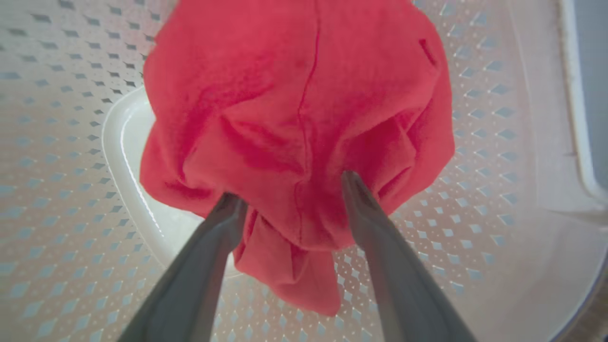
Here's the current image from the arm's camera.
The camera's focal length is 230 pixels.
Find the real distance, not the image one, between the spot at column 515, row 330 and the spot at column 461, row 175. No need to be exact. Around 10 cm.
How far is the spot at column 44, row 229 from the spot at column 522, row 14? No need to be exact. Around 28 cm.
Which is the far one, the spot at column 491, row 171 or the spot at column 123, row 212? The spot at column 123, row 212.
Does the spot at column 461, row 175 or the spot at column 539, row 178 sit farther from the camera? The spot at column 461, row 175.
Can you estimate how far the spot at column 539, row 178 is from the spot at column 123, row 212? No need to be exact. Around 28 cm.
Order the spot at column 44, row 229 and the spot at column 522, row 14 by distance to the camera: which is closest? The spot at column 522, row 14.
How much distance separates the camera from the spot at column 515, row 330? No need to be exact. Around 11 cm.
